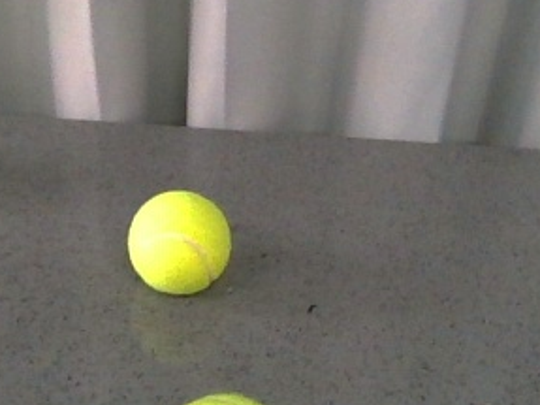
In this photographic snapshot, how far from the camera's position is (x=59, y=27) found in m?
0.647

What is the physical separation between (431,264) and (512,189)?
0.141m

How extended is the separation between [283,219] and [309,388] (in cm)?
16.5

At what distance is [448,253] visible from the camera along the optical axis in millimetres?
570

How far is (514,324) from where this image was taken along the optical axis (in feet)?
1.689

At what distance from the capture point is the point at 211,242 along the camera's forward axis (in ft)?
1.576

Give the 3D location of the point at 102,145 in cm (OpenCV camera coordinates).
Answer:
(-14.9, -5.0, 65.4)

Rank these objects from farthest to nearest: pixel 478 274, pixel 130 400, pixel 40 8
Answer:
pixel 40 8, pixel 478 274, pixel 130 400

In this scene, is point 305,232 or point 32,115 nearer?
point 305,232

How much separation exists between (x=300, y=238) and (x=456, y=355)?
14.0 centimetres

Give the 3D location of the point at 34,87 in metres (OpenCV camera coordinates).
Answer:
(-0.230, -0.112, 0.705)

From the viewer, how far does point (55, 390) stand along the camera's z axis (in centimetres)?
43.0

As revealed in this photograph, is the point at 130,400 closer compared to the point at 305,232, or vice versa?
the point at 130,400

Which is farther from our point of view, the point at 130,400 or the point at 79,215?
the point at 79,215

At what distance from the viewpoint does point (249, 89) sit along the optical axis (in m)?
0.680

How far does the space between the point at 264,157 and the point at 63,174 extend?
17.5 cm

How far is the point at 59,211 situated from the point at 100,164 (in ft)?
0.245

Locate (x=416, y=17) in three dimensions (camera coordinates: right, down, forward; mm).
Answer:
(123, -157, 639)

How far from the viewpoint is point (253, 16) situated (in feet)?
2.081

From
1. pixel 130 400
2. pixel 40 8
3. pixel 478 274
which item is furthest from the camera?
pixel 40 8

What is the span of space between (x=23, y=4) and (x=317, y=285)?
376 mm

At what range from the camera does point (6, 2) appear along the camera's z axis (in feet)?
2.167

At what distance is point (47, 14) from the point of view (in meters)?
0.649
